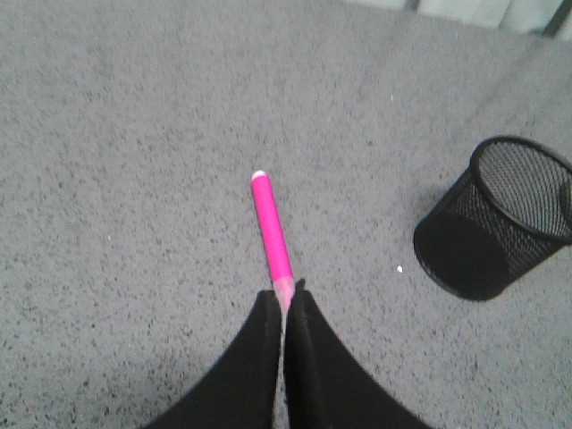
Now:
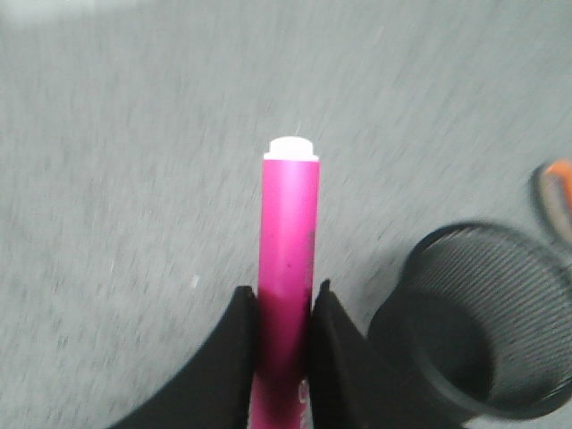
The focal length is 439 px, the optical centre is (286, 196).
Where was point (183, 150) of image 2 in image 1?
[309, 79]
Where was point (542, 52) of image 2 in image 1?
out of view
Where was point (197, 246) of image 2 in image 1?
[305, 134]
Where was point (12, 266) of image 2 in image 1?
[179, 97]
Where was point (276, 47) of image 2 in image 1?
[390, 47]
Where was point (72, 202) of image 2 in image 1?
[227, 79]
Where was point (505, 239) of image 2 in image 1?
[543, 159]
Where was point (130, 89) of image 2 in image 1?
[281, 33]
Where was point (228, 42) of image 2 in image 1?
[356, 31]
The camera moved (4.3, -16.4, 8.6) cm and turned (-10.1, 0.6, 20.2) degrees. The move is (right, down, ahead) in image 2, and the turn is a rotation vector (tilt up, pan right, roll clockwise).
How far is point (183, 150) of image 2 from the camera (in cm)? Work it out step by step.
Same point in image 1: (309, 79)
Lens distortion: small
Without the rotation = (309, 79) rotated by (10.1, -0.6, -20.2) degrees = (247, -7)
Parallax in y = -7 - 150 = -157 px
Pixels from centre = -7 - 196 = -203 px
Depth = (focal length * move down - pixels from centre * move ahead) / parallax = (439 * (-16.4) - (-203) * 8.6) / (-157) = (-7199.6 - (-1745.8)) / (-157) = -5453.8 / (-157) = 34.7 cm
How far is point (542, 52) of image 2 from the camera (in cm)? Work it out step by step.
Same point in image 1: out of view, so can't triangulate
Estimated depth: about 41.8 cm
